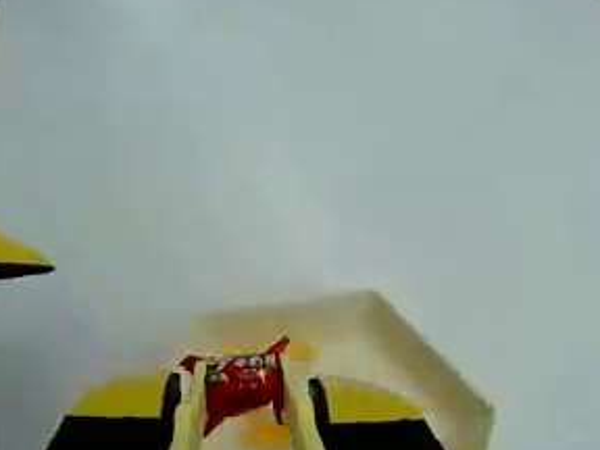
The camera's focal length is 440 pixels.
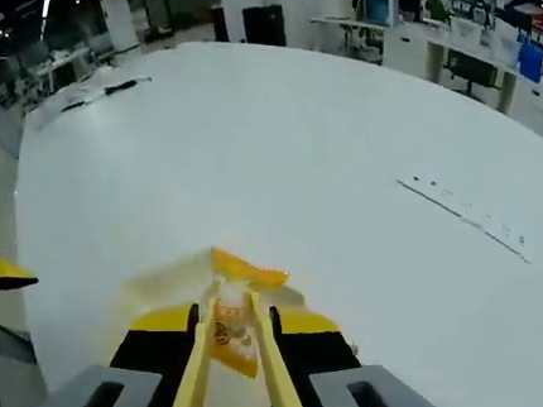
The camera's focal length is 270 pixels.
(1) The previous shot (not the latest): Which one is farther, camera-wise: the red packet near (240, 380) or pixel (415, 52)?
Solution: pixel (415, 52)
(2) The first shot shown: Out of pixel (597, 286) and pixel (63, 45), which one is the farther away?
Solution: pixel (63, 45)
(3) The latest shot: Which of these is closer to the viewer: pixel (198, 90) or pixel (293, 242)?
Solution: pixel (293, 242)
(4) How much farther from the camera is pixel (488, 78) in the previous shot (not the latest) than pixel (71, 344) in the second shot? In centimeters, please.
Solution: 25.3
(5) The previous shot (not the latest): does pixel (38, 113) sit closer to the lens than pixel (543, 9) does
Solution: Yes
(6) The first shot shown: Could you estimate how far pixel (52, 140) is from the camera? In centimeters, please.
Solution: 40.1
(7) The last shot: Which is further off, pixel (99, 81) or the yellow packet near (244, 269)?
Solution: pixel (99, 81)
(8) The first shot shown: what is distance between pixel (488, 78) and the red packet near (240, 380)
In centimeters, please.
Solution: 48.4
